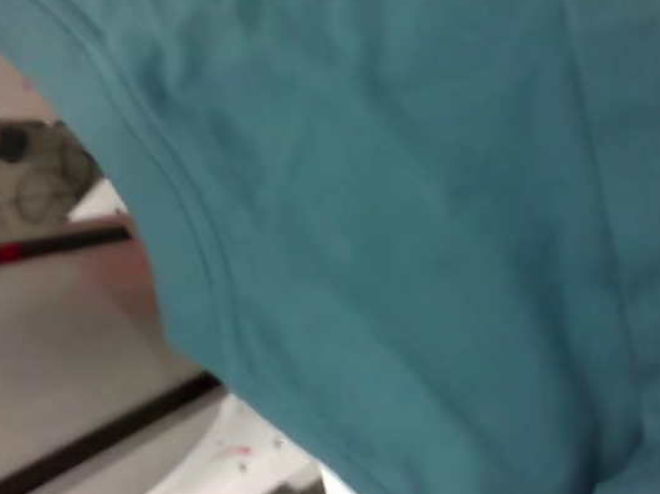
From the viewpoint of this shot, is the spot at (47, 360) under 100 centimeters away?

yes

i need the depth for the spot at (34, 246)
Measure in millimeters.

675 millimeters

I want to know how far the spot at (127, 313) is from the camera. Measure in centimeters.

64.8 centimeters

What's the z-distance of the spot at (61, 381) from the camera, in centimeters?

53.5 centimeters

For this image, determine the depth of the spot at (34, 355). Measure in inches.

21.1 inches

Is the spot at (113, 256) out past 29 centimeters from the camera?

yes

